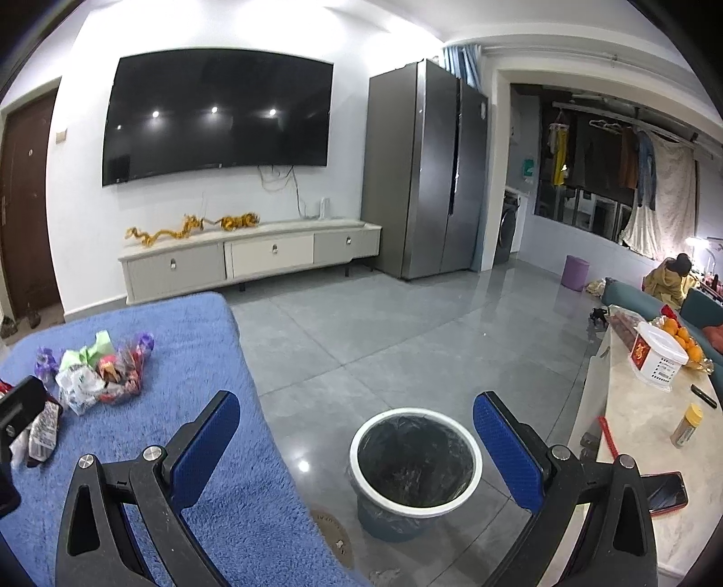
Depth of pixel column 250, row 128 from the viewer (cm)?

137.7

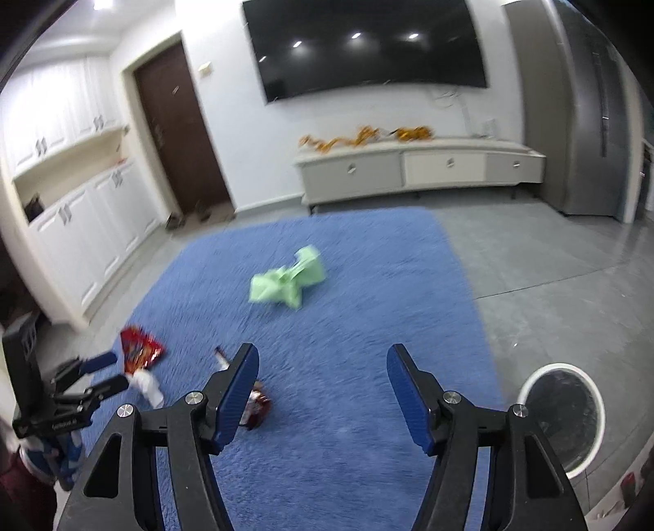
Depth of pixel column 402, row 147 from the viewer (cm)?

126.5

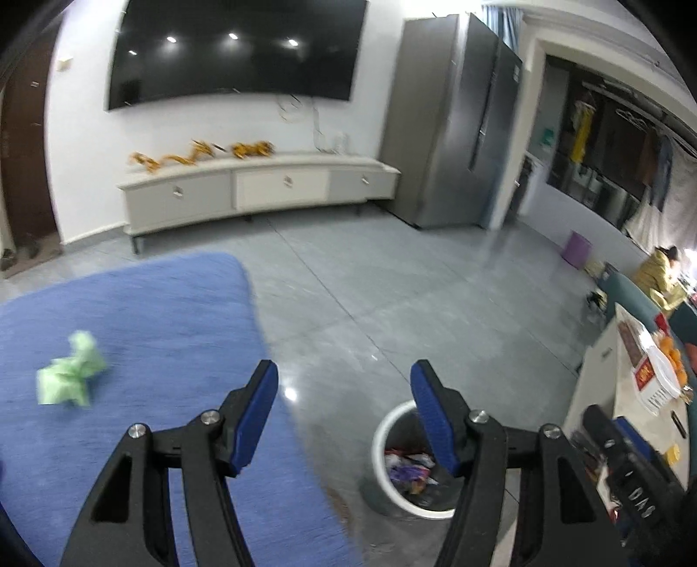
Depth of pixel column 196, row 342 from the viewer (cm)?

26.4

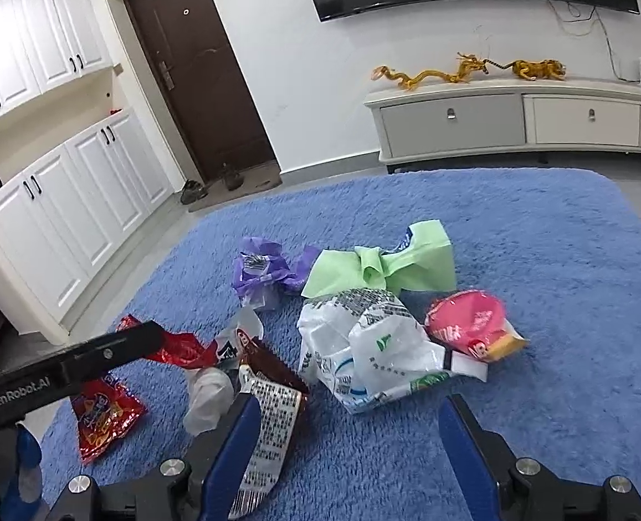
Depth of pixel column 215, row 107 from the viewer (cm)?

225.7

